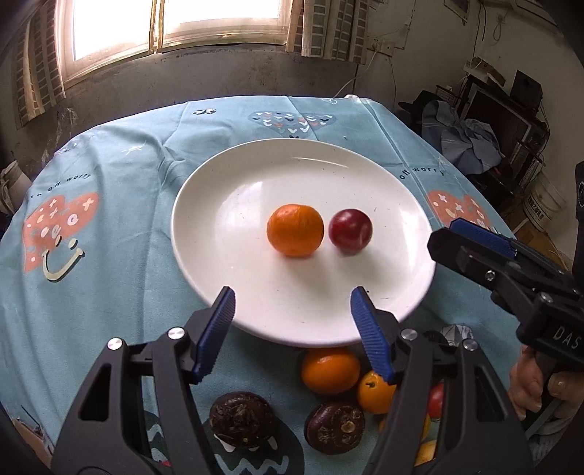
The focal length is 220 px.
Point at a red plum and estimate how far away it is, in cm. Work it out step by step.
Position in the image: (350, 231)
Endpoints: (335, 214), (366, 246)
Span in pixels = √((366 − 335)² + (246 − 214)²) = 45 px
Actual span ≈ 3.9 cm
Distance = focal length × actual span ÷ span in pixels = 220 × 3.9 ÷ 45 = 19.1 cm
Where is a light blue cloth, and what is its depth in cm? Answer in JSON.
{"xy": [109, 164], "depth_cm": 24.1}
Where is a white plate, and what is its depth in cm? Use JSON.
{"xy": [218, 227], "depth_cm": 20.5}
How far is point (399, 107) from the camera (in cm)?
106.3
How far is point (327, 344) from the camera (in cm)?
12.2
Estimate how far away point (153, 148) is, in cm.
27.7
